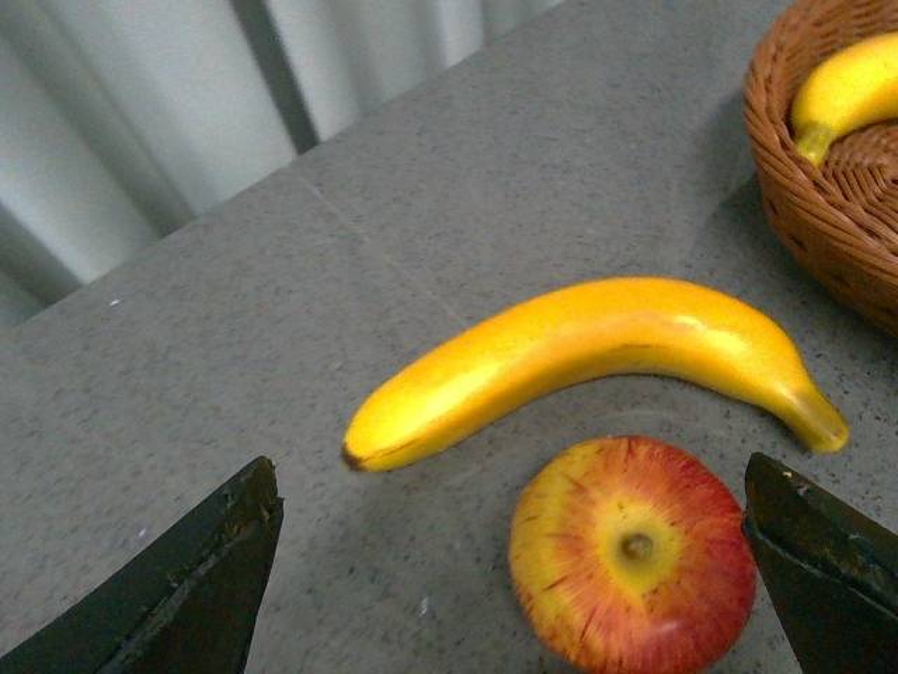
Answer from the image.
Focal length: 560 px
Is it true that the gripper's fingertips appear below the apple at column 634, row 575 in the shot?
No.
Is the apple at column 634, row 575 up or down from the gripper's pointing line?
In gripper coordinates, the vertical direction toward the apple at column 634, row 575 is down.
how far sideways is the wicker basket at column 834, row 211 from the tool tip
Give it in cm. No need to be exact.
About 14 centimeters to the right.
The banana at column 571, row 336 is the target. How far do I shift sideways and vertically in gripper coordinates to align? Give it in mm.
It's 40 millimeters to the right and 38 millimeters down.
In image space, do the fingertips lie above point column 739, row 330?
No.
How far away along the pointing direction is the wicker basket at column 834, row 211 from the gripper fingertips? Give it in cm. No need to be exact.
13 centimeters forward.
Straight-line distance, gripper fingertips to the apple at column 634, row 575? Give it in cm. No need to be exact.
roughly 7 centimeters
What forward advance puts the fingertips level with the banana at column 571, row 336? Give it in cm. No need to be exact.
Approx. 12 centimeters.
